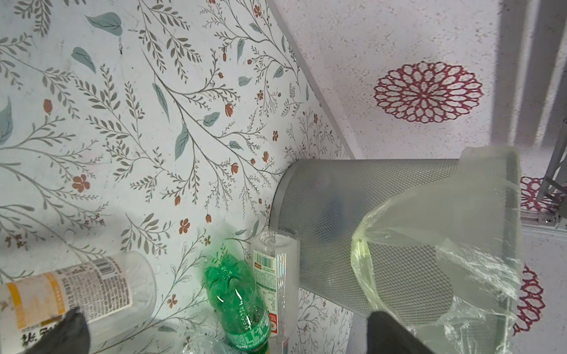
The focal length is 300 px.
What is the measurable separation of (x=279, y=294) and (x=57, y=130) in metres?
0.327

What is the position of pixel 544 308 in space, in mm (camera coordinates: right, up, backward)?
(578, -275, -803)

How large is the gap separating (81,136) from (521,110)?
670 mm

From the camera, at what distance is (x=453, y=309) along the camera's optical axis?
12.66 inches

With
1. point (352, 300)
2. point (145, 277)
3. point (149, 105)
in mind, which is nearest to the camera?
point (145, 277)

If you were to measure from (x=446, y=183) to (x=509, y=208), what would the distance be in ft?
0.180

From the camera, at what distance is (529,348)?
786mm

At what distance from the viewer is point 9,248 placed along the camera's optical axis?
18.7 cm

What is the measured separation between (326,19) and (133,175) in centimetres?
39.6

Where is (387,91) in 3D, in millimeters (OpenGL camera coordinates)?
(196, 159, -617)

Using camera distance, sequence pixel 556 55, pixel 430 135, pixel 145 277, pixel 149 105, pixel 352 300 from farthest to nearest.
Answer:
pixel 430 135, pixel 556 55, pixel 352 300, pixel 149 105, pixel 145 277

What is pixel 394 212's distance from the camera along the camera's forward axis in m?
0.364

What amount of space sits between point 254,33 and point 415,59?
11.27 inches

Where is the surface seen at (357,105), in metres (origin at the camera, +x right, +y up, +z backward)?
(0.153, 0.147, -0.676)

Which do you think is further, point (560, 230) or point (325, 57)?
point (560, 230)

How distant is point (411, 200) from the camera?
0.363m

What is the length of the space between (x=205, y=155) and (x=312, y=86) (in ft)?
1.038

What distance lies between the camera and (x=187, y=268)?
0.339 metres

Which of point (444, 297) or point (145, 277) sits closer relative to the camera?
point (145, 277)

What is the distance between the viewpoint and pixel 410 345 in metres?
0.086

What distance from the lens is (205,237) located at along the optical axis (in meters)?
0.362

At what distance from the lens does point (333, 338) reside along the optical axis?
0.775 meters

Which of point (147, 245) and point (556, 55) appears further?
point (556, 55)
